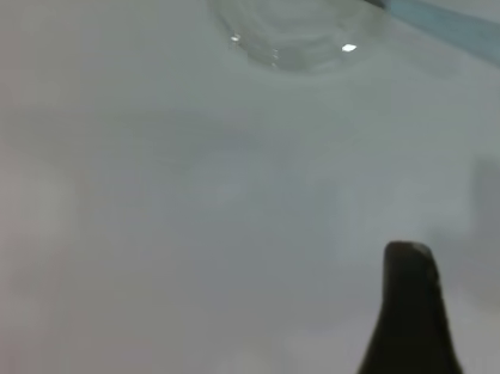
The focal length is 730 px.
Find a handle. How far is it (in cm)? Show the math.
Location: (498, 43)
Edges: (454, 45), (464, 15)
Size in the image = √((464 − 454)² + (45 − 15)²) = 32 px
Real size ≈ 1.4 cm
Distance from the camera = focal length × real size / size in the image = 730 × 1.4 / 32 = 31.9 cm
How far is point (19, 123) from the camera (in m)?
0.358
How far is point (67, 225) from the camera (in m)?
0.349
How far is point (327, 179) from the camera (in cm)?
32.3
